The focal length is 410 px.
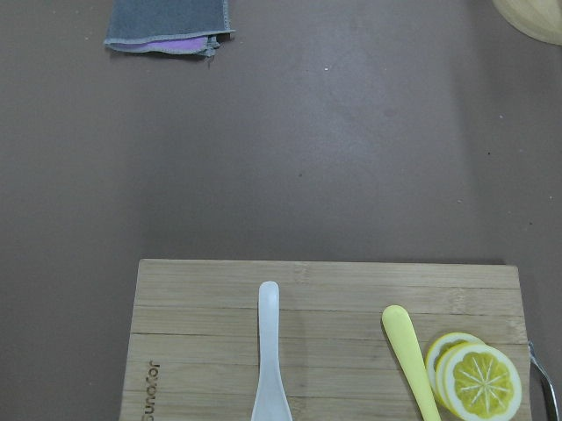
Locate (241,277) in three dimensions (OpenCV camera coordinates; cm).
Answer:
(-3.6, 5.9, 35.2)

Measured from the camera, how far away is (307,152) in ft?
1.32

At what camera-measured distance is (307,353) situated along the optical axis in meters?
0.33

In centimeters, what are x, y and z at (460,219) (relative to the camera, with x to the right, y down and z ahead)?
(16.6, 1.0, 37.7)

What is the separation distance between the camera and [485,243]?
0.37 metres

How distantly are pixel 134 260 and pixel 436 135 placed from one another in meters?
0.32

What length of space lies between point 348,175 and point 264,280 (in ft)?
0.43

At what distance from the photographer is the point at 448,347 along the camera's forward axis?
0.32m

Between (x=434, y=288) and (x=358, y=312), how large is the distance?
68mm

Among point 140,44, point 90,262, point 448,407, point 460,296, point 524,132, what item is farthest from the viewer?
point 140,44

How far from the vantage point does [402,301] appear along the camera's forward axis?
13.43 inches

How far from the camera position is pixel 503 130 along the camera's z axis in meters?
0.40

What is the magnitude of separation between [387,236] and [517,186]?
0.14m

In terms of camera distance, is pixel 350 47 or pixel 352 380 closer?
pixel 352 380

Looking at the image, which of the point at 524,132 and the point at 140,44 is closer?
the point at 524,132

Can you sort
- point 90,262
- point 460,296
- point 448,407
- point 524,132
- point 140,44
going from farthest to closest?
1. point 140,44
2. point 524,132
3. point 90,262
4. point 460,296
5. point 448,407

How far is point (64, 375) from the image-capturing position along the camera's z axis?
348mm

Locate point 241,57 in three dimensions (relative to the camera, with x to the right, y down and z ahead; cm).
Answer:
(-4.3, -16.3, 43.6)

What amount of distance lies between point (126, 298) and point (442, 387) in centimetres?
27.4

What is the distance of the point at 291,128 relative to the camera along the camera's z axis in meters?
0.41

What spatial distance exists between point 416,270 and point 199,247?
19.5cm

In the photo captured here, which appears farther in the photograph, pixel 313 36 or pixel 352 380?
pixel 313 36

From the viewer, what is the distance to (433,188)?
0.39 meters
